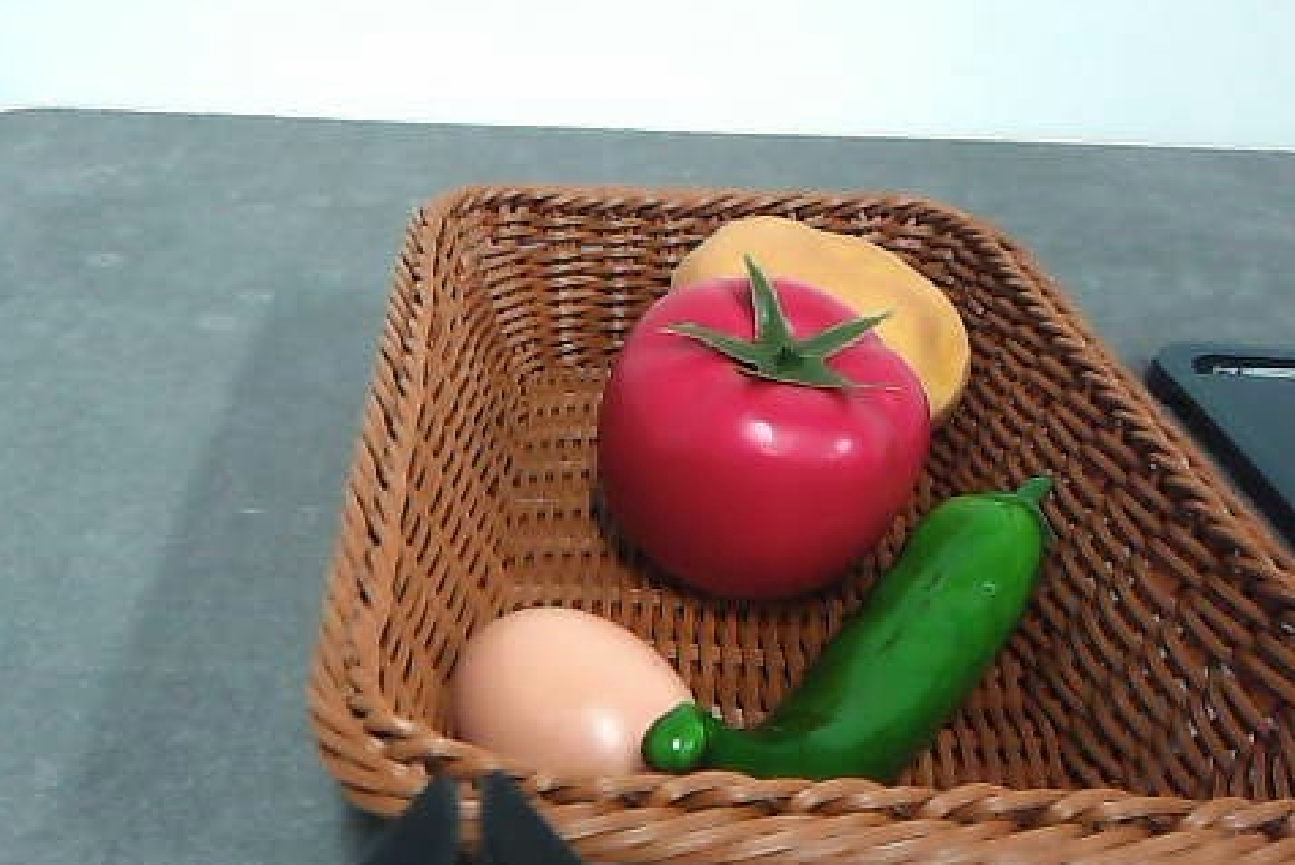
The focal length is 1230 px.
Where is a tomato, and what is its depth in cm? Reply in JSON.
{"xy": [756, 484], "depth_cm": 28.6}
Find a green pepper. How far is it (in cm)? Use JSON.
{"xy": [895, 675], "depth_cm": 27.0}
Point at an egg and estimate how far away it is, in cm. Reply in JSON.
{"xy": [554, 688], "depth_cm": 24.5}
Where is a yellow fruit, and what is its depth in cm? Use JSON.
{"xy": [851, 268], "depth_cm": 37.0}
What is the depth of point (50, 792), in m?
0.28
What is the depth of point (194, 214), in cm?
58.7
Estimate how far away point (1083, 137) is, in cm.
72.7
